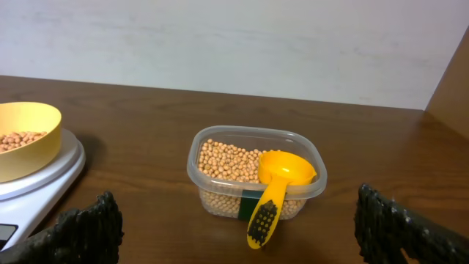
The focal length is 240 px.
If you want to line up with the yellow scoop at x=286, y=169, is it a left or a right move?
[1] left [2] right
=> 2
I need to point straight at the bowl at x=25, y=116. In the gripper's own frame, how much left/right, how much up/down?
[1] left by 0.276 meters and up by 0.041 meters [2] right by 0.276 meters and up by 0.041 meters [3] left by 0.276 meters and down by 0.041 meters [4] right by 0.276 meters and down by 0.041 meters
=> 3
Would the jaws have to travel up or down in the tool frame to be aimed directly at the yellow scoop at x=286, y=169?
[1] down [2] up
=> 1
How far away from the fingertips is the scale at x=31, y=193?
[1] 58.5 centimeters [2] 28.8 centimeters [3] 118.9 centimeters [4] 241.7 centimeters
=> 2
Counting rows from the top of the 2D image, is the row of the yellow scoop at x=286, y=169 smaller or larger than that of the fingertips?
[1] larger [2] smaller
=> 2
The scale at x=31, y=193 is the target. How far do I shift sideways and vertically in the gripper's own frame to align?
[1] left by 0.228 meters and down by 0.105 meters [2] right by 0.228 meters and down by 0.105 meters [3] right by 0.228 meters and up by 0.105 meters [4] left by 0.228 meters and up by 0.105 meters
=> 1
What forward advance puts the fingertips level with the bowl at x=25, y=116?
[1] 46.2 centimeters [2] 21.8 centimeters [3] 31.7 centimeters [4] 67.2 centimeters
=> 2
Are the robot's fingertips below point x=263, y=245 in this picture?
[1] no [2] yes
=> 1
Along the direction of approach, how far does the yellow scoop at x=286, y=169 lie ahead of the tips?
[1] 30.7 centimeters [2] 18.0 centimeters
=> 2
